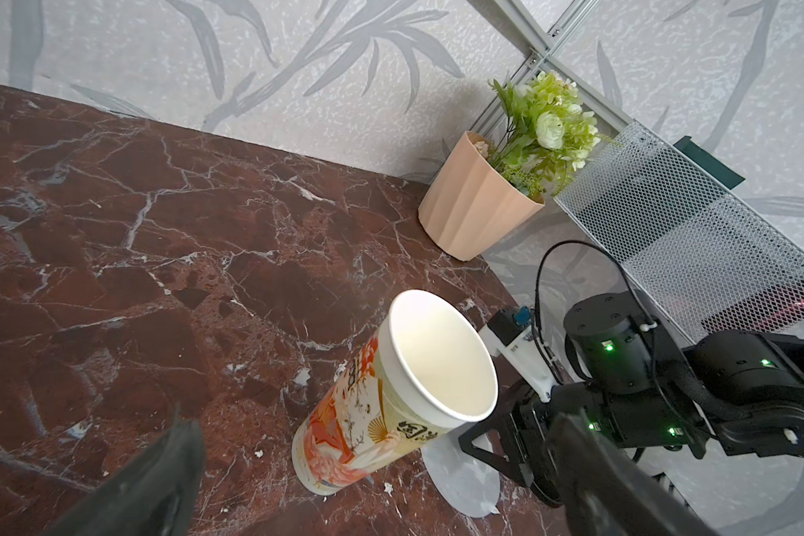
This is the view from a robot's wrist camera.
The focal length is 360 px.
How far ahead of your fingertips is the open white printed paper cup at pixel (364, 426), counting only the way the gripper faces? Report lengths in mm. 95 mm
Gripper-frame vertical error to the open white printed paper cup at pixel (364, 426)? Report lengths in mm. down 123 mm
